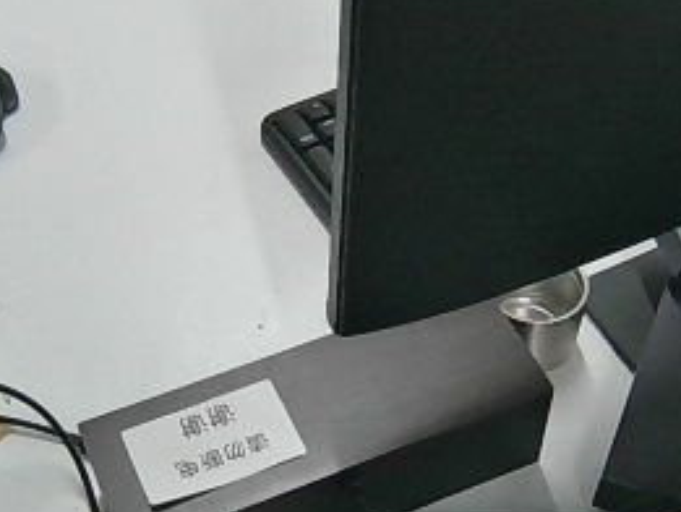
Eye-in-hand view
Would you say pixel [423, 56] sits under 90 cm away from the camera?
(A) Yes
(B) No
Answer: (A) Yes
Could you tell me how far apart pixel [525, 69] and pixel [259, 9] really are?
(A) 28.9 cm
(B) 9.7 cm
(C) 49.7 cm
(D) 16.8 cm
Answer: (C) 49.7 cm
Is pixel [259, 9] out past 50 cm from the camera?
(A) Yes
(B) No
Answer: (A) Yes
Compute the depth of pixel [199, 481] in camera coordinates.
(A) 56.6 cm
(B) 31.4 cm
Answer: (A) 56.6 cm
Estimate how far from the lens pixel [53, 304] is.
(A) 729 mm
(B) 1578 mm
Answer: (A) 729 mm
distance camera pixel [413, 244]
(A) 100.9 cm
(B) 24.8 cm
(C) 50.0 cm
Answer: (C) 50.0 cm
